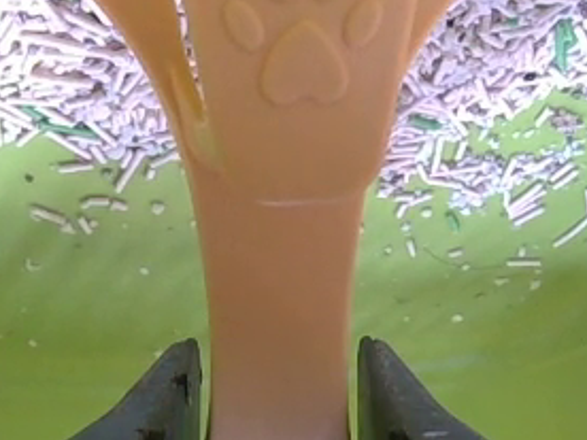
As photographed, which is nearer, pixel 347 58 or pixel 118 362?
pixel 347 58

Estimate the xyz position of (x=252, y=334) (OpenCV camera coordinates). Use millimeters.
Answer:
(-5, 15, 110)

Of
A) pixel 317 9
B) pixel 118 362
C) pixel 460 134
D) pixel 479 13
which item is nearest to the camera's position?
pixel 317 9

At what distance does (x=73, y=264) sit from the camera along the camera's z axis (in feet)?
0.744

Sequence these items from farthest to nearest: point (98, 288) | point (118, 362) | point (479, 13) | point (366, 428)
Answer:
1. point (118, 362)
2. point (98, 288)
3. point (479, 13)
4. point (366, 428)

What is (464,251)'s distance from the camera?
0.252 meters

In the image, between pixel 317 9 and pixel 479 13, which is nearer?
pixel 317 9

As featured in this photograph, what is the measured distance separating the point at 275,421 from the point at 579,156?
0.143 m

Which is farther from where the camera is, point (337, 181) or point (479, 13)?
point (479, 13)

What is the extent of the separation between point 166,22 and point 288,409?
0.053 metres

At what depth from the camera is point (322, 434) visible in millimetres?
115

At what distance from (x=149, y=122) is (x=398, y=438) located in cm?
10.8

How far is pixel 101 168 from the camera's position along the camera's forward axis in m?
0.199

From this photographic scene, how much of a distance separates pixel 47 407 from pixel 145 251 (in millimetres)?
72

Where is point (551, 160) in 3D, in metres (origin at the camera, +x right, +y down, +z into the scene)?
(0.069, -0.016, 0.224)

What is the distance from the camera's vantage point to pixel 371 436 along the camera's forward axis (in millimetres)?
120

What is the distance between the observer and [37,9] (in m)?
0.157

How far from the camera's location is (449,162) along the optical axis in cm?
21.8

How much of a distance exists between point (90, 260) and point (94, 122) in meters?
0.054

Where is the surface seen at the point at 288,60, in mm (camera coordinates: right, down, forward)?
(-1, -18, 94)

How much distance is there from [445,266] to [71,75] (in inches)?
5.26

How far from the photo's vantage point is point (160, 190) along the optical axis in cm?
20.8

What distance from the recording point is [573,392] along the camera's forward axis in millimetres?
273
